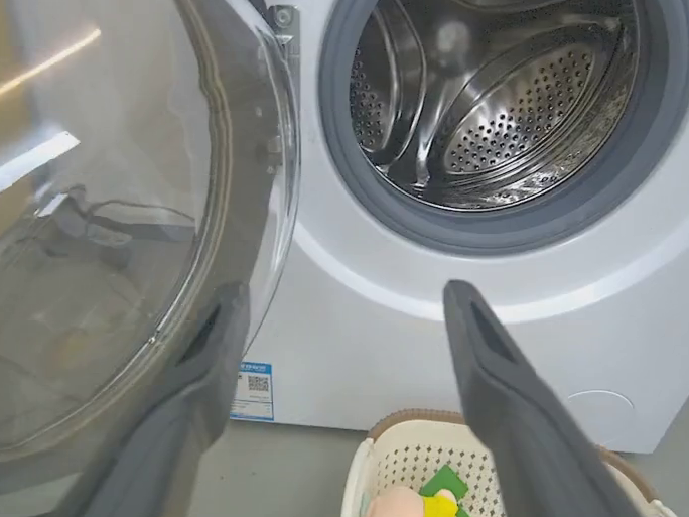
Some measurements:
1. Okay, the spot at pixel x=651, y=91 versus the spot at pixel x=583, y=379: which one's closer to the camera?
spot at pixel x=651, y=91
2. What distance separates the spot at pixel x=576, y=28 from the camera in cm? Digits only.
69.0
3. Tell me the distance between the spot at pixel x=583, y=379 and the spot at pixel x=576, y=28. Give it in cm. Digits only.
48.9
